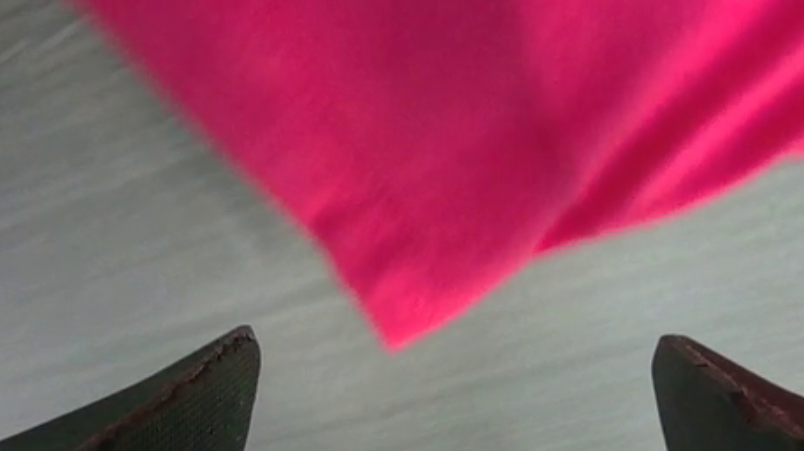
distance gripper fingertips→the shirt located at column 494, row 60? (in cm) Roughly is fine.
About 6cm straight-line.
